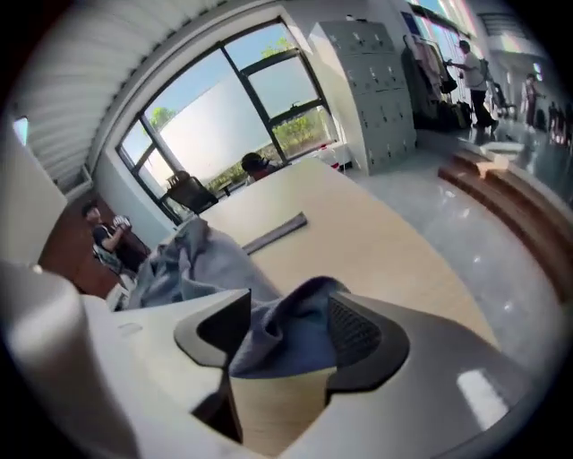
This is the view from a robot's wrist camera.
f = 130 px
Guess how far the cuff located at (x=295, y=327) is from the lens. approximately 11.5cm
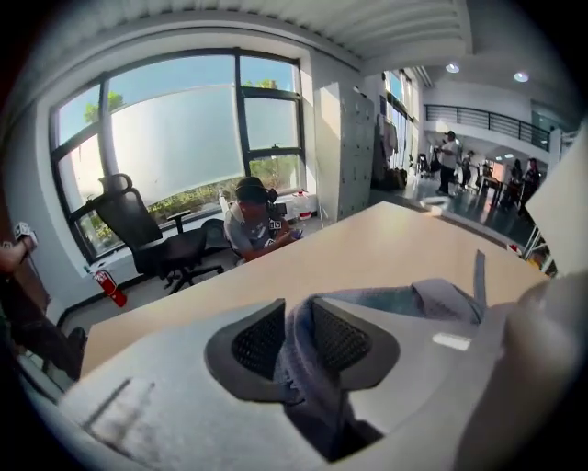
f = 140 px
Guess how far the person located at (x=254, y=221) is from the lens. approximately 97.1cm
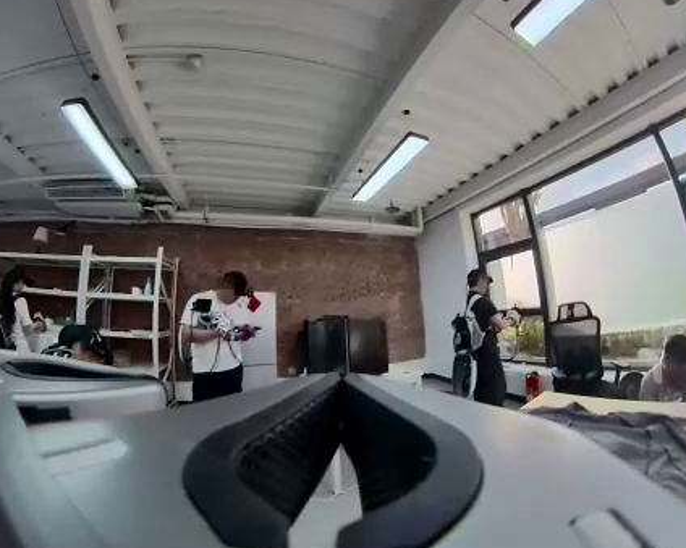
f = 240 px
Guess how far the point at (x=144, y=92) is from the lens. approximately 120.5cm
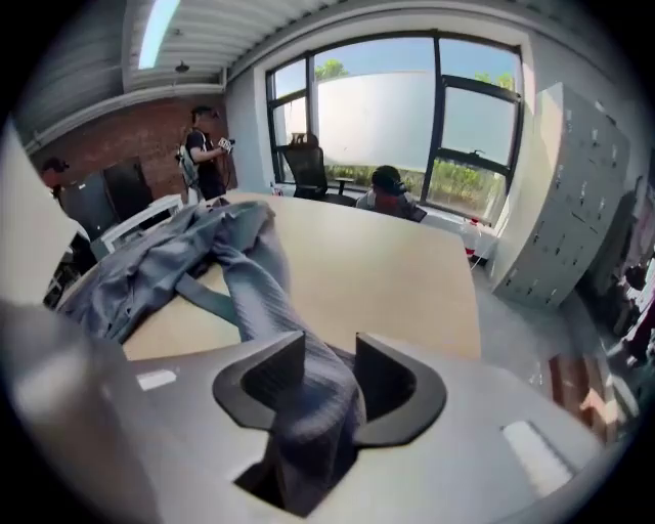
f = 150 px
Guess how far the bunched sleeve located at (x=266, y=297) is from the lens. approximately 17.6cm
